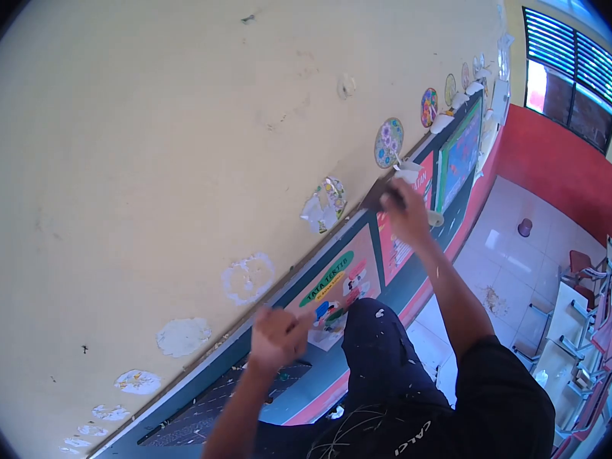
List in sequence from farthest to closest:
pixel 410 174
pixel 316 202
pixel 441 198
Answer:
1. pixel 441 198
2. pixel 410 174
3. pixel 316 202

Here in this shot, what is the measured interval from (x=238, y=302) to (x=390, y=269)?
23.06 inches

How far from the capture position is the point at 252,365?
0.34 meters

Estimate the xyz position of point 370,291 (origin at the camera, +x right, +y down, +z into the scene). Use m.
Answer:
(0.220, 0.210, 0.759)

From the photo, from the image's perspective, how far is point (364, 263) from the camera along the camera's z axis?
614 mm

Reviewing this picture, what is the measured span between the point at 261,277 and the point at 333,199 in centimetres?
19.1

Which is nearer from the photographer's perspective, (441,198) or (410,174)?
(410,174)

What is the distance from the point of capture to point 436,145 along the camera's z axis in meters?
0.61

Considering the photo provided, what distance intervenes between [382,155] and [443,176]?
1.401 feet

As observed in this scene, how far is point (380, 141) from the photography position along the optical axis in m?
0.44

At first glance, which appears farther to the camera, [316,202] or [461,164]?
[461,164]

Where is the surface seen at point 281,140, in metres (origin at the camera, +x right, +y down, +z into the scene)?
(-0.033, -0.122, 0.303)

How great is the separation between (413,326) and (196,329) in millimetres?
2381

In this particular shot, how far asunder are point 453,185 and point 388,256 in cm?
47.9

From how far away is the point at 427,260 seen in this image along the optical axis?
346mm

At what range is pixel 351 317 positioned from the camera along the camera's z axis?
2.169ft

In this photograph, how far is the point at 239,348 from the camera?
434 millimetres

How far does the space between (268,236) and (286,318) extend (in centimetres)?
13.2

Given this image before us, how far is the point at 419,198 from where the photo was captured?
35.6 centimetres

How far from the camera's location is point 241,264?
0.36 meters

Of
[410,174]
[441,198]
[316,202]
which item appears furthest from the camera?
[441,198]

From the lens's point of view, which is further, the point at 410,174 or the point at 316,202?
the point at 410,174

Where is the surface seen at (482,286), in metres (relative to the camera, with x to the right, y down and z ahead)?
(2.008, 0.631, 2.062)
